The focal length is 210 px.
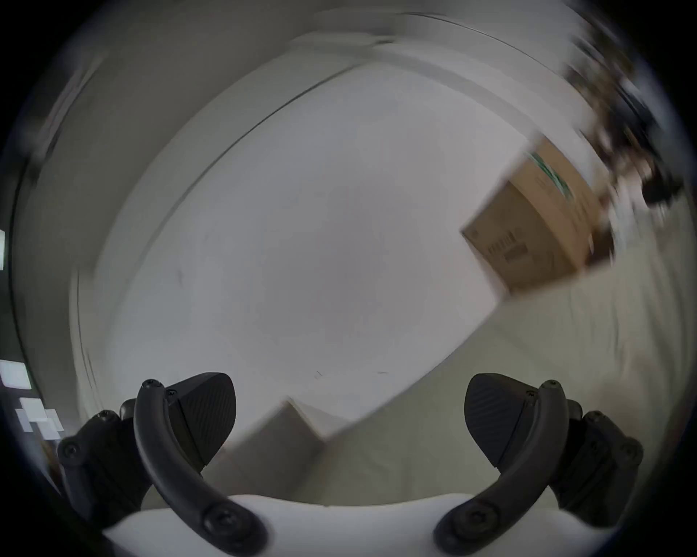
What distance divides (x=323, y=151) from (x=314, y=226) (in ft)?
2.195

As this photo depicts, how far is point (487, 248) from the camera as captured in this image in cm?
102.4

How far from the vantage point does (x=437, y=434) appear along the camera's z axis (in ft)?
1.681

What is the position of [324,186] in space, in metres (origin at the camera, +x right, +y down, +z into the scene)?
(-0.170, -0.658, 1.360)

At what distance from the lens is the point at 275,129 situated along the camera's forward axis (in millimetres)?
1572

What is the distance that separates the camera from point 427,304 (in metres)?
1.141

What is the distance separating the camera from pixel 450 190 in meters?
1.209

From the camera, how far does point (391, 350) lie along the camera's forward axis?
1.137 m

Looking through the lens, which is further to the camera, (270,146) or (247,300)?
(270,146)

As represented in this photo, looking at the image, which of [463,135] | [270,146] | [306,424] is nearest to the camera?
[306,424]

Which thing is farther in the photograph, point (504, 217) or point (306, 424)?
point (306, 424)

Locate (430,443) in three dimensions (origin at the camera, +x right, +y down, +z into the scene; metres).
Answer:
(0.264, 0.530, 0.491)

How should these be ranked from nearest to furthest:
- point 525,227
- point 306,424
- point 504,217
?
point 525,227
point 504,217
point 306,424

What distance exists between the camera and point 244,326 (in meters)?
1.309

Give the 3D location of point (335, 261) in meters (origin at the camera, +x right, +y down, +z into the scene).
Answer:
(-0.079, -0.112, 1.266)

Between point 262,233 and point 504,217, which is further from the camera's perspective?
point 262,233

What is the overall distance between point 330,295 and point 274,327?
0.436 meters

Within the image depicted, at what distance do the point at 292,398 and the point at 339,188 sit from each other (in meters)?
1.454

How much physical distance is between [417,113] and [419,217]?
3.438 feet

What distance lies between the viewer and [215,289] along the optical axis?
1397mm

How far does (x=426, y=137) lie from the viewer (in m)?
1.289

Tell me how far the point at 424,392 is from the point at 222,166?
2.482m

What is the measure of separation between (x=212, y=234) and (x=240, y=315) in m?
0.775
